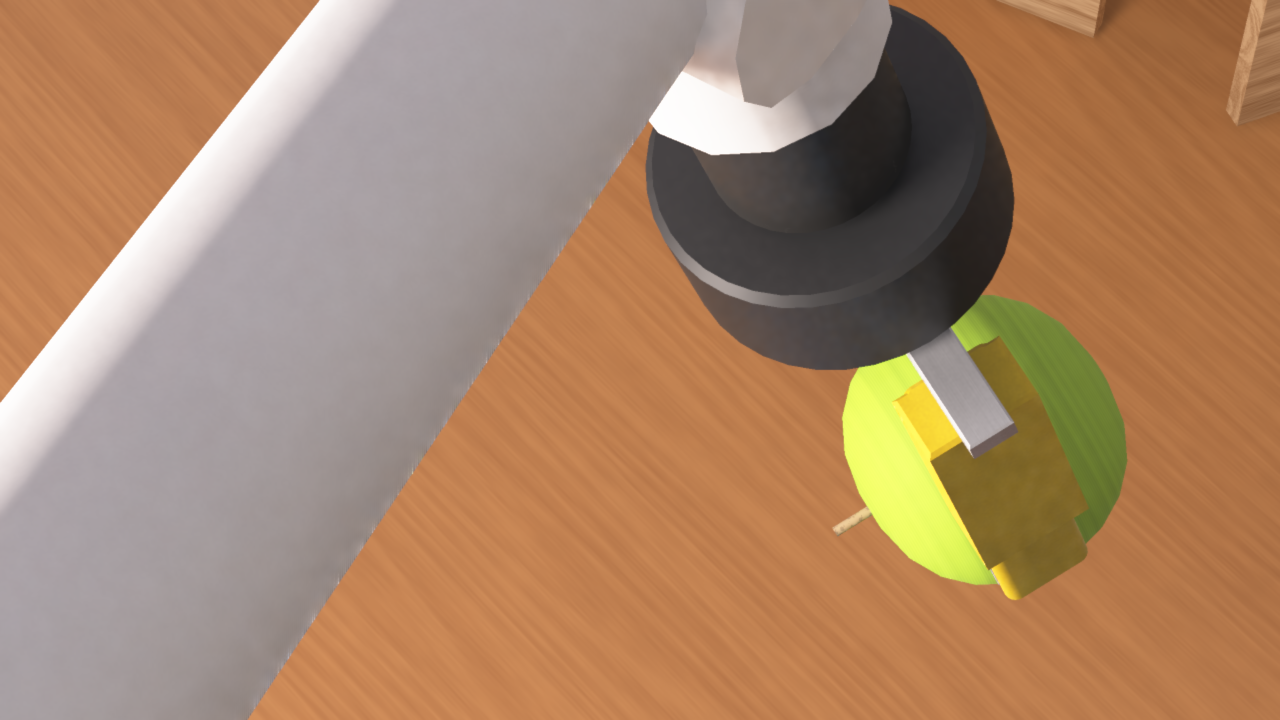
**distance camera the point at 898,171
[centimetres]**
~68.6 cm

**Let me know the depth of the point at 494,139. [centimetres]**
~51.6 cm

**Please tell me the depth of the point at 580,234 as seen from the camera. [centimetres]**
~206.6 cm

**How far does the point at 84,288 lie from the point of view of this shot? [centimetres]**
~204.1 cm

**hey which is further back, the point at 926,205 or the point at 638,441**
The point at 638,441

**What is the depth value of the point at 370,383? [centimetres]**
~48.9 cm

